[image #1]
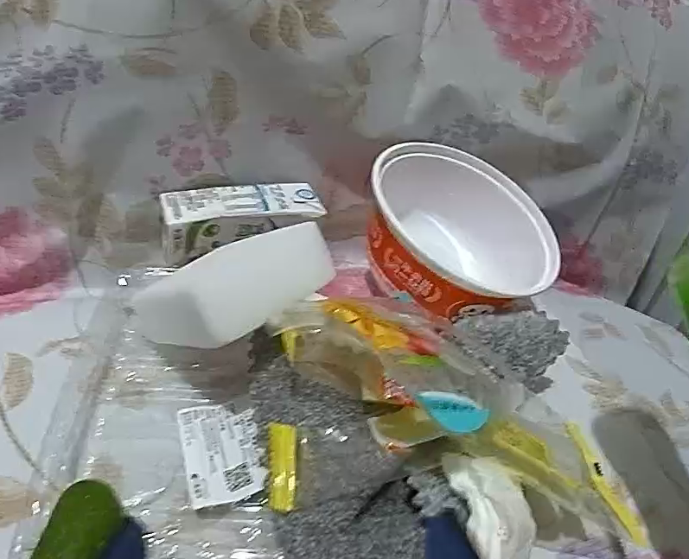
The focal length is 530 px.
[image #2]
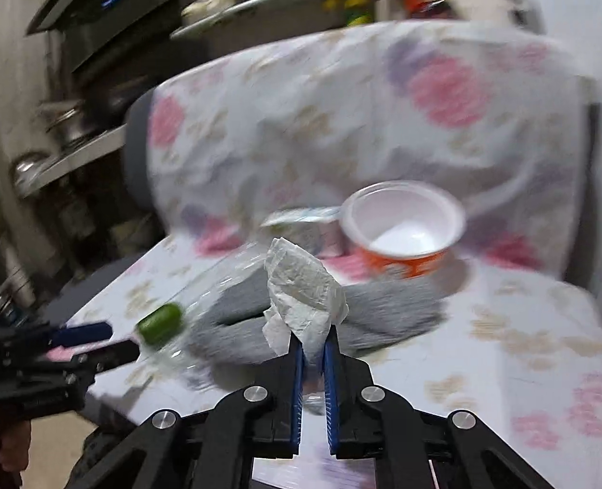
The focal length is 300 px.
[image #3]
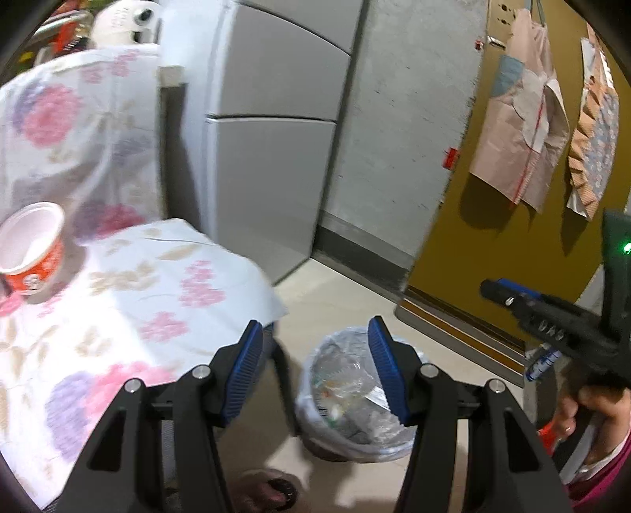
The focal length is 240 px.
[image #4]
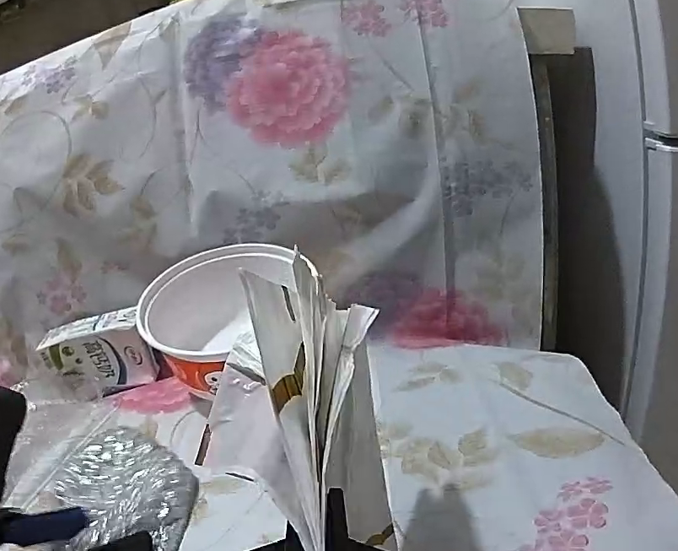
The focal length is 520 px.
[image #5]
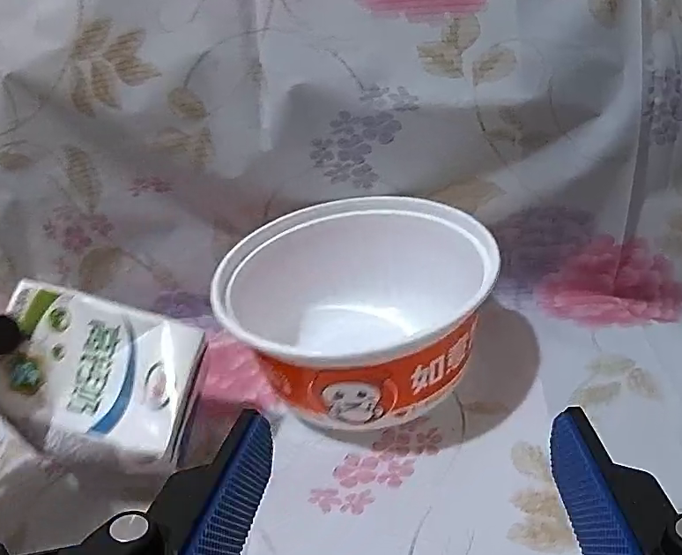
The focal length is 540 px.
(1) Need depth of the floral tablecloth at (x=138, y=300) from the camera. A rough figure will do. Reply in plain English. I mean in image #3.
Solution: About 21 cm.
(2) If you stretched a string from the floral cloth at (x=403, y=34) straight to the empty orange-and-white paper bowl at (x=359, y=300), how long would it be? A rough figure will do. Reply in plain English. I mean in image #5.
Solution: It's about 16 cm.
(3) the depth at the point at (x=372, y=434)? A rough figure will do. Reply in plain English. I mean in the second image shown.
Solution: About 6 cm from the camera.
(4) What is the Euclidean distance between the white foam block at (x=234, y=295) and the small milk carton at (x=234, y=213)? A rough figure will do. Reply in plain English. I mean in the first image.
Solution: roughly 14 cm
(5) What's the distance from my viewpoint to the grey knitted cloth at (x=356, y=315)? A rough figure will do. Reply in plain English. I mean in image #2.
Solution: Roughly 27 cm from the viewpoint.
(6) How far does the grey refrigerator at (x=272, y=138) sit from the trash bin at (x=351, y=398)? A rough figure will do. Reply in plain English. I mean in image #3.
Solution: My estimate is 63 cm.
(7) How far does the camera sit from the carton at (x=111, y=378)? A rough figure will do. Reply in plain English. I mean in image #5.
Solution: 24 cm or so.
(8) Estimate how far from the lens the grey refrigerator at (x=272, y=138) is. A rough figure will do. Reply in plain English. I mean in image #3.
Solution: Maybe 54 cm.
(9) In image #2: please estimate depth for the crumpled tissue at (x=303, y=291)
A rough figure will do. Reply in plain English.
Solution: Its depth is about 11 cm.
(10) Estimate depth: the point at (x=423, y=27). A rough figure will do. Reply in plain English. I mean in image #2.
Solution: 32 cm from the camera.
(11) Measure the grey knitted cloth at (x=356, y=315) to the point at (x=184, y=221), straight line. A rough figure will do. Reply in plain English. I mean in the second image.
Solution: Just about 43 cm.
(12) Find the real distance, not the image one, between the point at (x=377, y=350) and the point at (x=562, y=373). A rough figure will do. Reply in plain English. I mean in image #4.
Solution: Roughly 17 cm.
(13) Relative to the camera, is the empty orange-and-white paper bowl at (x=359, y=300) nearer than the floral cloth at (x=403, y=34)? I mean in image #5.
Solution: no
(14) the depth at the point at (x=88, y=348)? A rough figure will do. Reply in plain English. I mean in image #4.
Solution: The camera is 44 cm from the point at (x=88, y=348).
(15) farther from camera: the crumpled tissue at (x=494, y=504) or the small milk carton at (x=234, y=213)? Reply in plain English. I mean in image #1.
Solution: The small milk carton, I'd say.
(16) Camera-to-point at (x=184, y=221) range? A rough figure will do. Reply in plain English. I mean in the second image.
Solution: 57 cm or so.
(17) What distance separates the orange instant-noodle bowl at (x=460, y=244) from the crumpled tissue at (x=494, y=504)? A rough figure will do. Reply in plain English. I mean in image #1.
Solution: Roughly 29 cm in a straight line.
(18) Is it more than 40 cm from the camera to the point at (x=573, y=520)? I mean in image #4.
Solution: no
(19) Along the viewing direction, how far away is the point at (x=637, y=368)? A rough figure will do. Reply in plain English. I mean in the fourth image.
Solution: Looks like 51 cm.
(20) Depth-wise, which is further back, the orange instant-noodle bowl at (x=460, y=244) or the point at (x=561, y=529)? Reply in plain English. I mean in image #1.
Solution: The orange instant-noodle bowl at (x=460, y=244) is further away.
